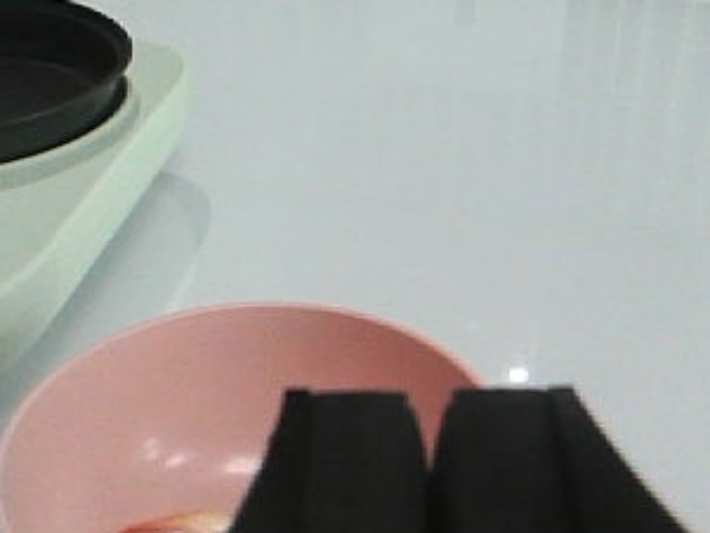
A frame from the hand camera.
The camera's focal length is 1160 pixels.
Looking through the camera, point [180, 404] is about 362mm away.
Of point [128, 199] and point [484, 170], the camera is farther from point [484, 170].
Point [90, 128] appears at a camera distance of 475mm.
